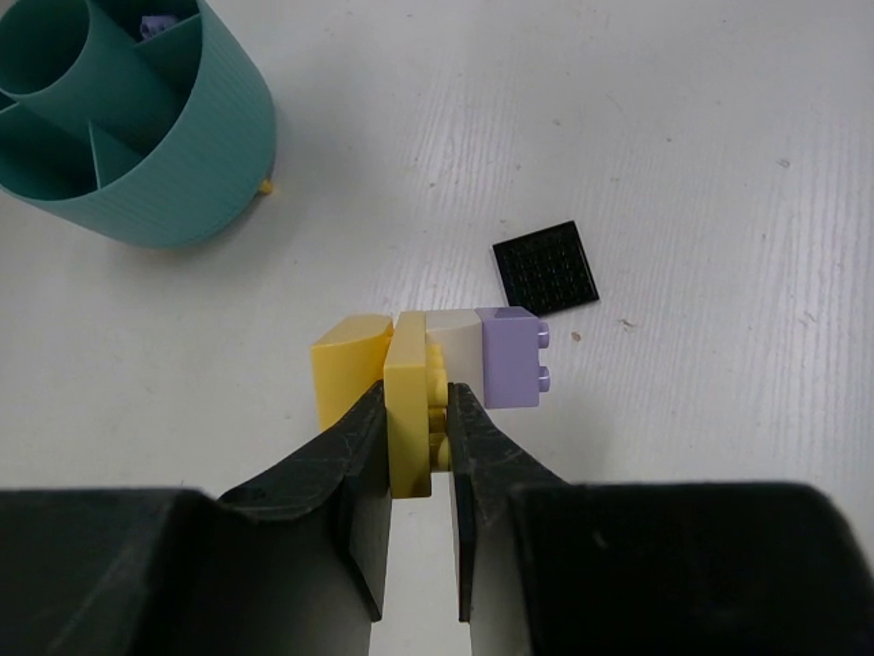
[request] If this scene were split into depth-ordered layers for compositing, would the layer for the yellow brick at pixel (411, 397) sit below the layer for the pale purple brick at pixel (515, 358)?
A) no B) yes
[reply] A)
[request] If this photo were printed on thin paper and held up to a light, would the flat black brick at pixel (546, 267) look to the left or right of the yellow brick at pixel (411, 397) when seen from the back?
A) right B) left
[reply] B)
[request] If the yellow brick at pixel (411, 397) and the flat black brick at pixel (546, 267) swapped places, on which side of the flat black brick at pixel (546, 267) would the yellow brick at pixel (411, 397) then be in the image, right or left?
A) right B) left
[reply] A)
